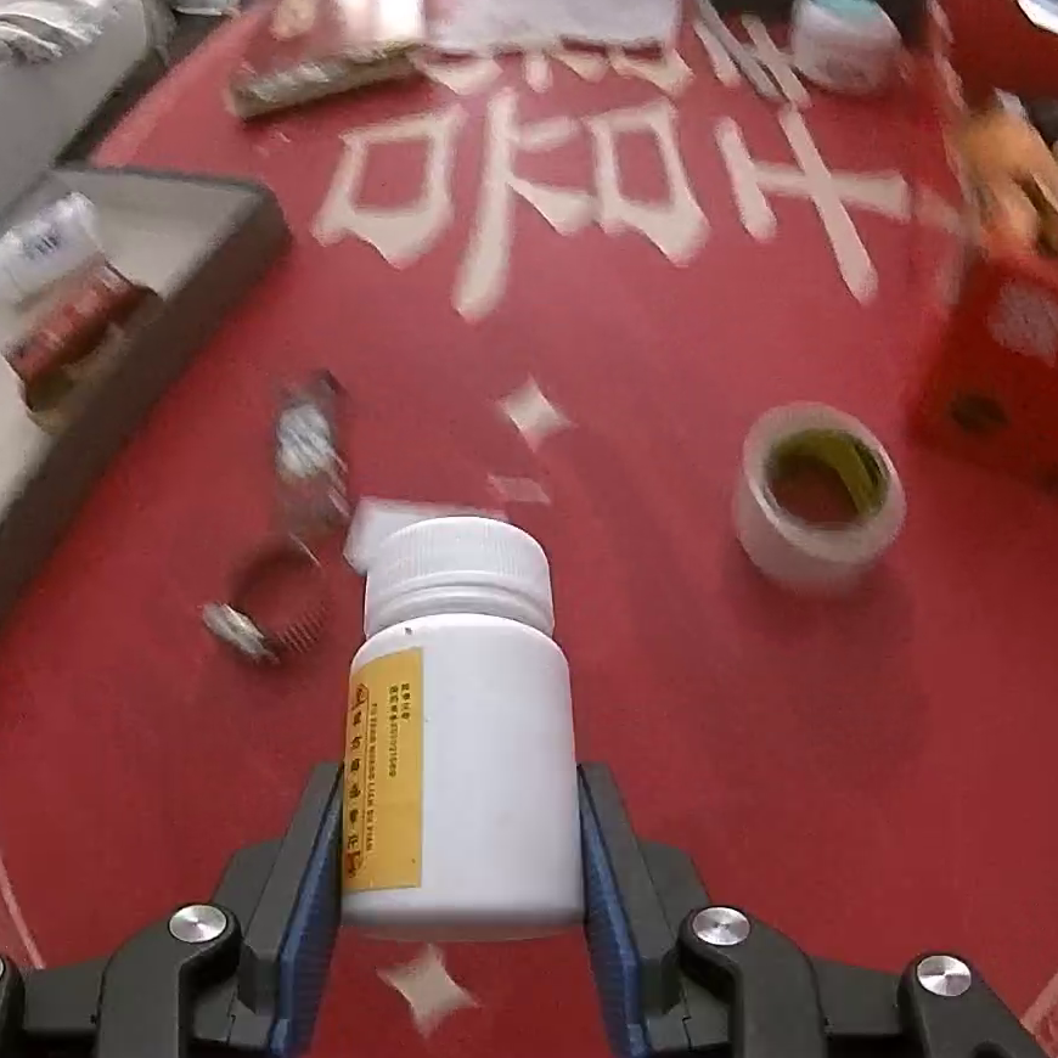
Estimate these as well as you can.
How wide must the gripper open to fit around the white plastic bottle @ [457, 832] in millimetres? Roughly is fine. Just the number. 32
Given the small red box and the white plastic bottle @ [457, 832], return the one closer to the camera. white plastic bottle
